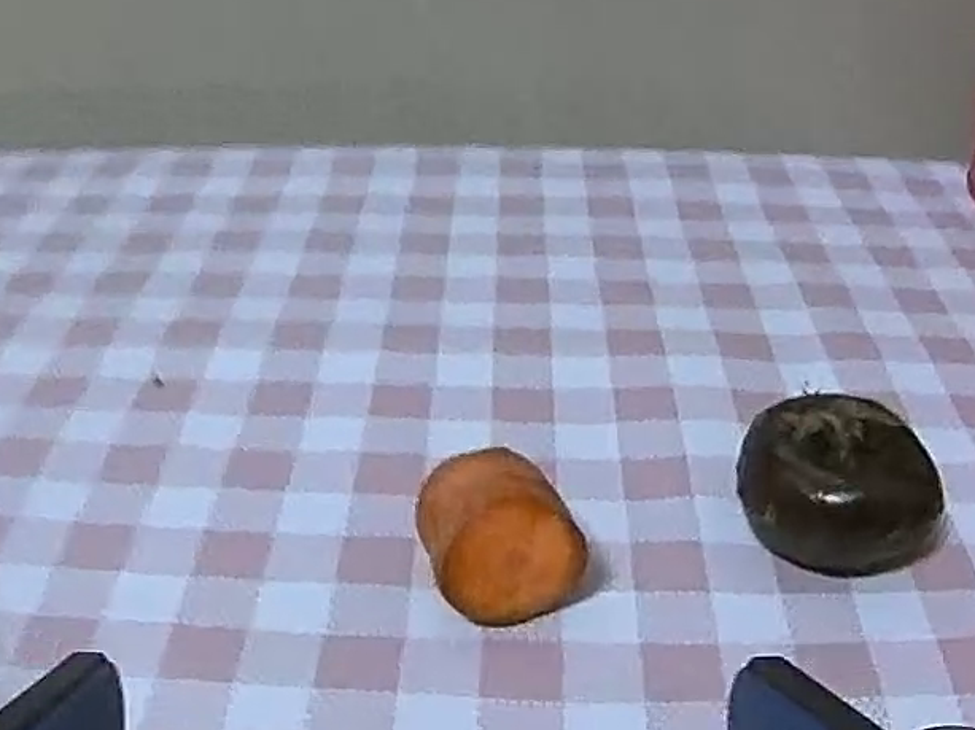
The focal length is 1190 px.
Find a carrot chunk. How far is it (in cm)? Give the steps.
Pixel: (501, 559)
Opposite edges: (457, 455), (539, 617)
Size in the image = √((539 - 457)² + (617 - 455)²) = 182 px
Physical size ≈ 3.4 cm
Distance from the camera = focal length · physical size / size in the image = 1190 · 3.4 / 182 = 22.2 cm
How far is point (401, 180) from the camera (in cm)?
40.8
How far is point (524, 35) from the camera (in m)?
0.447
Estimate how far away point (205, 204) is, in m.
0.394
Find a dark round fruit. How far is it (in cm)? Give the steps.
Pixel: (843, 508)
Opposite edges: (841, 393), (841, 578)
Size in the image = 578 - 393 = 185 px
Physical size ≈ 3.7 cm
Distance from the camera = focal length · physical size / size in the image = 1190 · 3.7 / 185 = 23.8 cm
